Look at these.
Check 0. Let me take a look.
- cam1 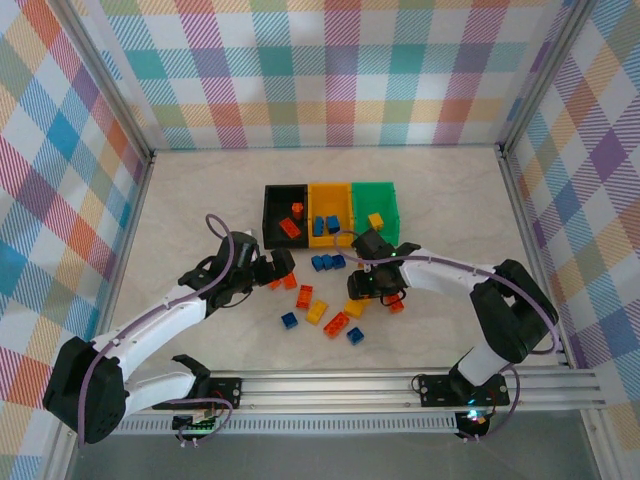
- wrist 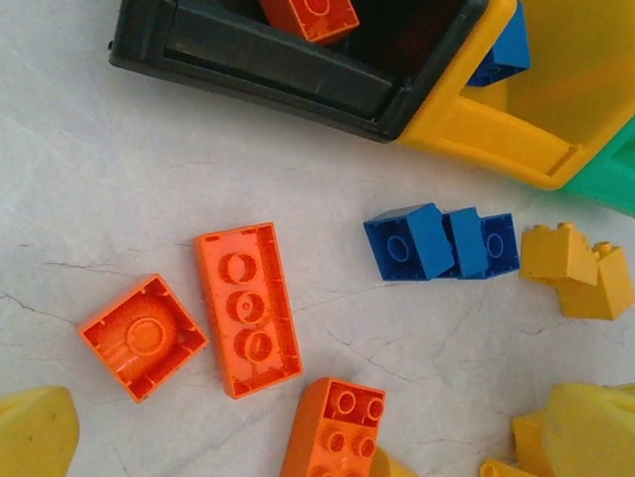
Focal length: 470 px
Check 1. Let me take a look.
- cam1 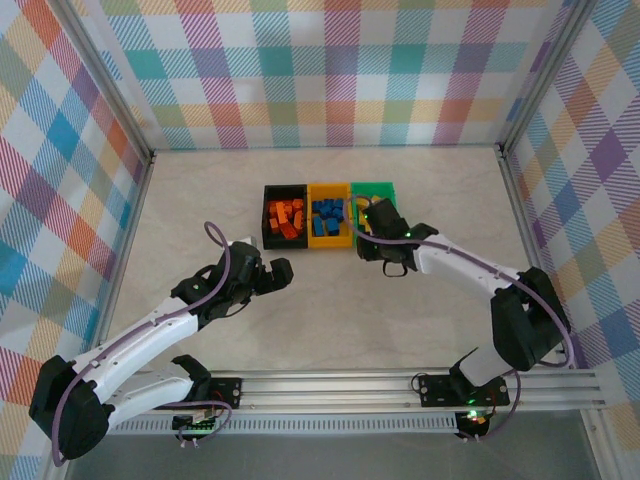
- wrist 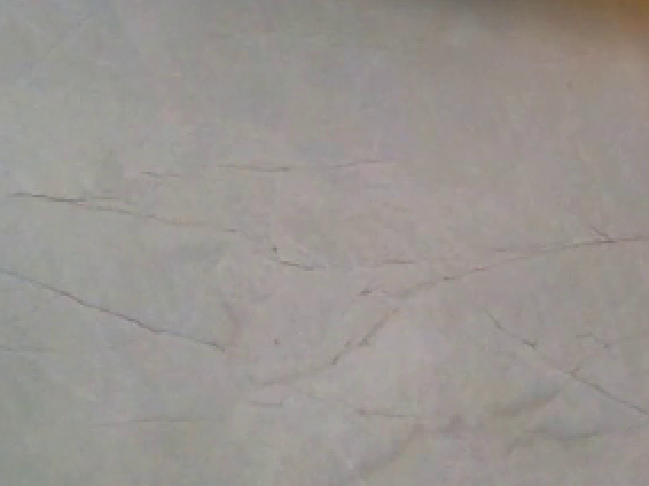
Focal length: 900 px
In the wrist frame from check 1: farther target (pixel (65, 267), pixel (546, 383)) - Pixel (546, 383)
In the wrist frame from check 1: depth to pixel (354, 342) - 21.9cm
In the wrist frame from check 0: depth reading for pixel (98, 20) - 17.2cm
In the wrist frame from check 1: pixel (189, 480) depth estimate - 20.2cm
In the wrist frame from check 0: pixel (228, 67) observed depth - 16.3cm
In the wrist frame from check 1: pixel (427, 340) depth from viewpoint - 22.6cm
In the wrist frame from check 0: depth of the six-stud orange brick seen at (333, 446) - 19.0cm
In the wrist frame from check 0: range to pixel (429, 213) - 21.4cm
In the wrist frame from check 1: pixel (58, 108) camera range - 20.2cm
